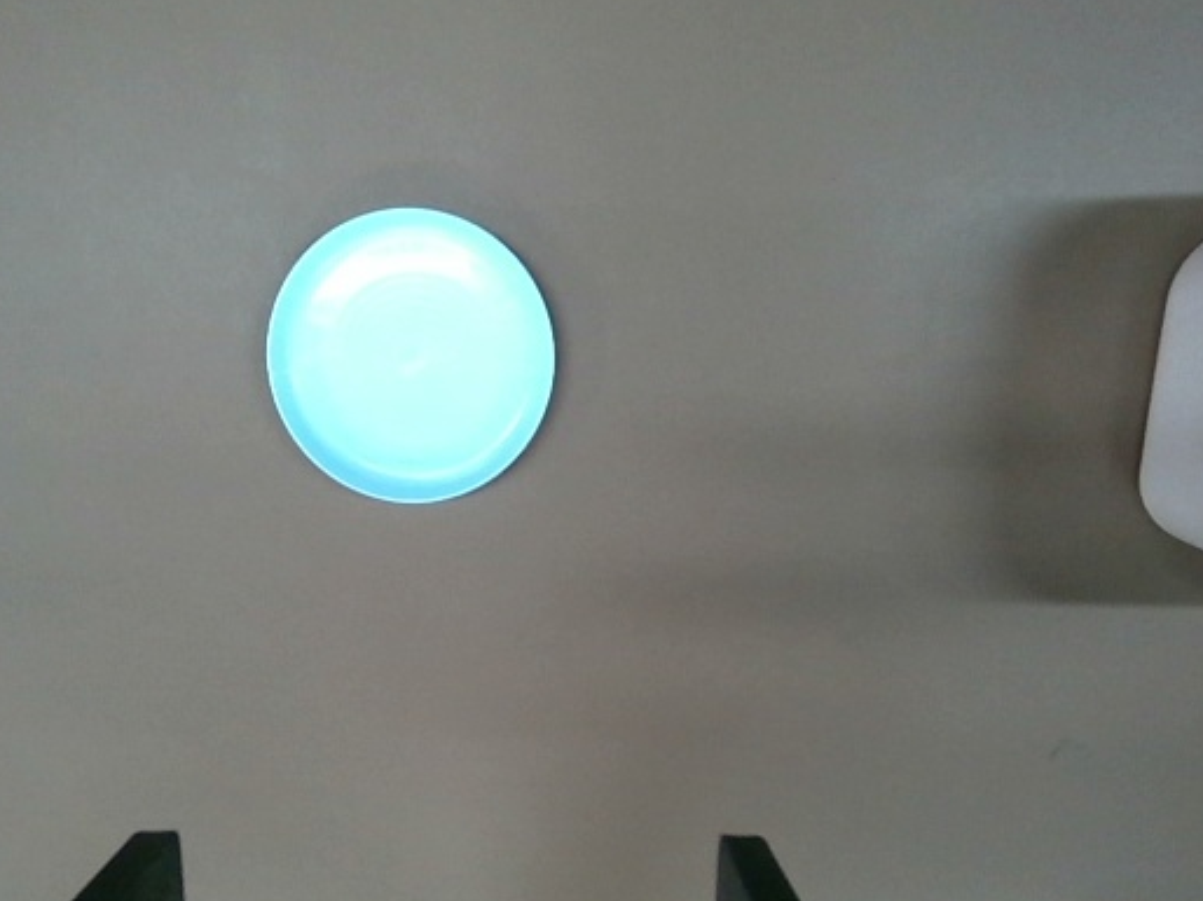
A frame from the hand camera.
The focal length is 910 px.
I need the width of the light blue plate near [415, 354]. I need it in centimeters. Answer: 18.5 centimeters
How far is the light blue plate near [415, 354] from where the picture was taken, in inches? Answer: 23.2 inches
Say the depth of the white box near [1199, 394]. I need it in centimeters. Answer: 50.6 centimeters
